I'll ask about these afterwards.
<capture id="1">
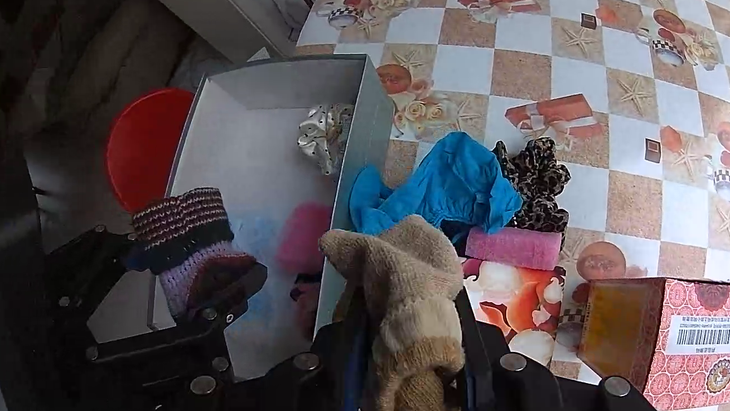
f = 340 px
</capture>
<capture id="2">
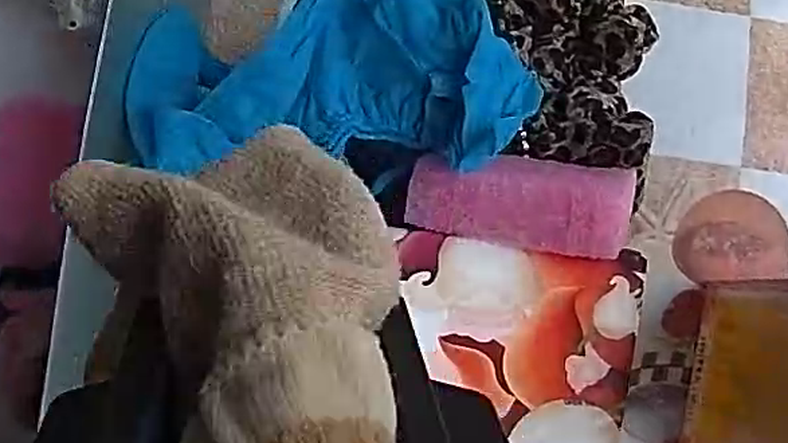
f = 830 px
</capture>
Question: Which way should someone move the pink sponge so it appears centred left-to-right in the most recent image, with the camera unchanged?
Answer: left

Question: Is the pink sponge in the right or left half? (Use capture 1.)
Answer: right

